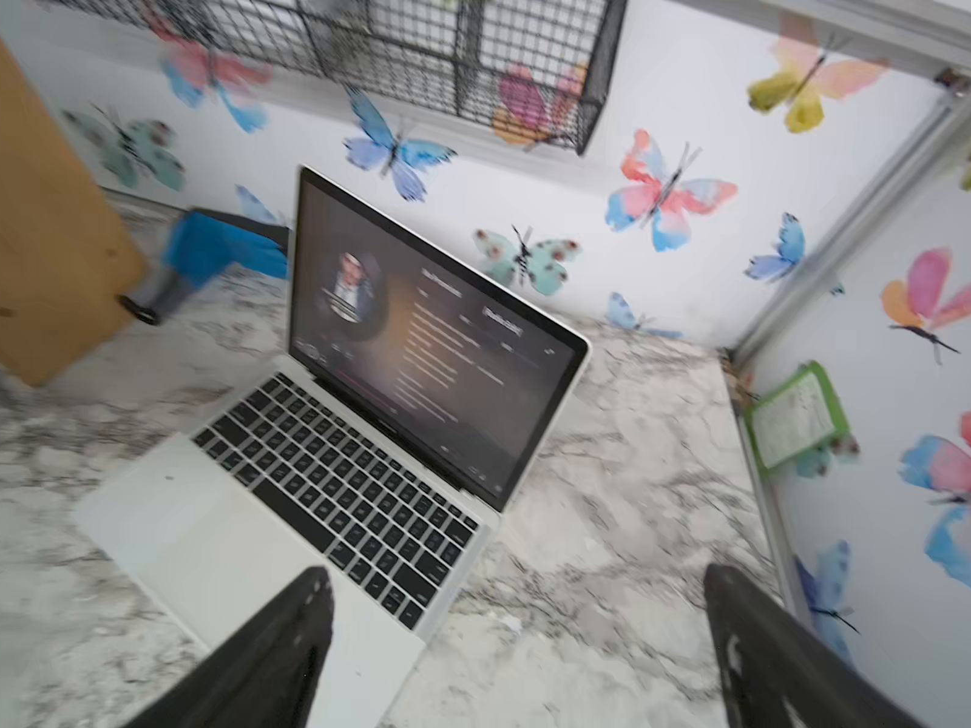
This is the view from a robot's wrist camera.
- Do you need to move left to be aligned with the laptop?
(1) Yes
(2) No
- 1
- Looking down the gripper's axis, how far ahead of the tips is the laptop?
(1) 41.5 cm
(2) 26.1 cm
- 2
